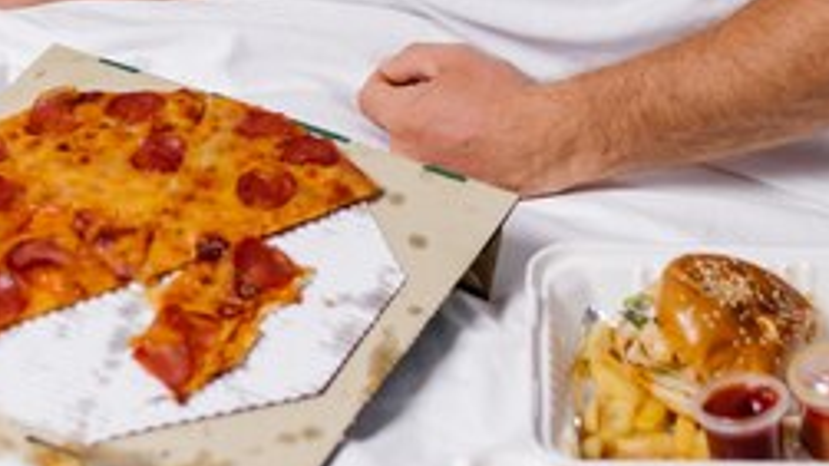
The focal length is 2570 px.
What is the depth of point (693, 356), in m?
1.428
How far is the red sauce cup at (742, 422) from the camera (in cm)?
136.9
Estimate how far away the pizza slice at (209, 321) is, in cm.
143.8
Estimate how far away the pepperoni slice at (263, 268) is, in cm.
146.4
